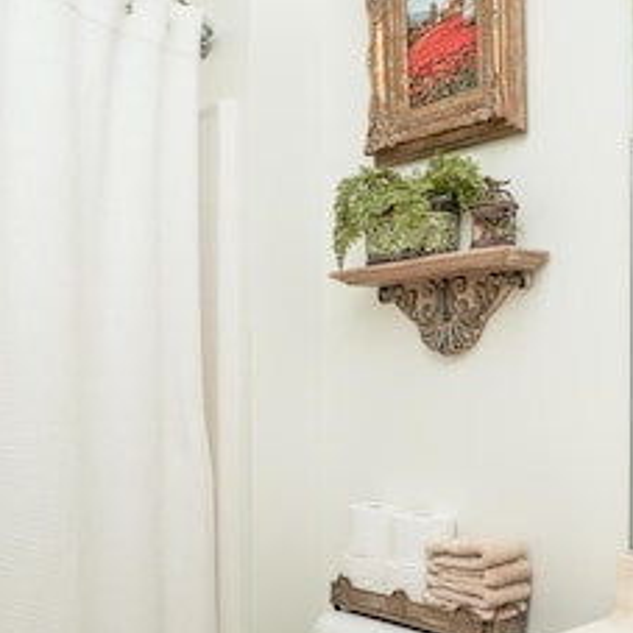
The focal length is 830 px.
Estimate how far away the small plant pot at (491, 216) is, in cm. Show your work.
Edge pixels: (492, 177), (492, 247)
Physical size ≈ 12.9 cm
Size in pixels = 247 - 177 = 70 px
Depth = focal length × physical size / size in pixels = 830 × 12.9 / 70 = 153.0 cm
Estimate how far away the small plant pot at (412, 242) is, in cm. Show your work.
Edge pixels: (365, 242), (460, 226)
Physical size ≈ 18.5 cm
Size in pixels = √((460 - 365)² + (242 - 226)²) = 96 px
Depth = focal length × physical size / size in pixels = 830 × 18.5 / 96 = 159.9 cm
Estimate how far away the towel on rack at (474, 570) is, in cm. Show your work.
Edge pixels: (428, 570), (533, 570)
Physical size ≈ 18.8 cm
Size in pixels = 533 - 428 = 105 px
Depth = focal length × physical size / size in pixels = 830 × 18.8 / 105 = 148.6 cm
